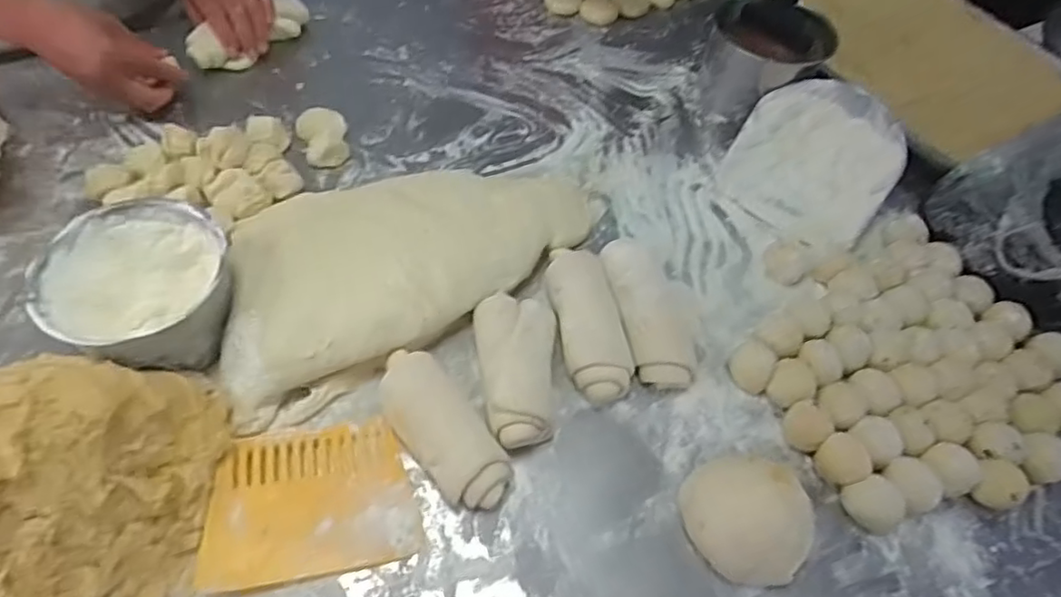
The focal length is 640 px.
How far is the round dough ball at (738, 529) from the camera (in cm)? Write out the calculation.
Endpoints: (682, 517), (815, 518)
True span ≈ 10.9 cm
Span in pixels = √((815 − 682)² + (518 − 517)²) = 133 px
Distance = focal length × true span / span in pixels = 640 × 10.9 / 133 = 52.5 cm
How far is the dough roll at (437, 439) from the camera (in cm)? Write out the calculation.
Endpoints: (388, 357), (496, 505)
True span ≈ 16.0 cm
Span in pixels = √((496 − 388)² + (505 − 357)²) = 183 px
Distance = focal length × true span / span in pixels = 640 × 16.0 / 183 = 56.0 cm
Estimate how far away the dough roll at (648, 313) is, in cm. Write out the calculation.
Endpoints: (627, 238), (677, 389)
True span ≈ 16.1 cm
Span in pixels = √((677 − 627)² + (389 − 238)²) = 159 px
Distance = focal length × true span / span in pixels = 640 × 16.1 / 159 = 64.8 cm
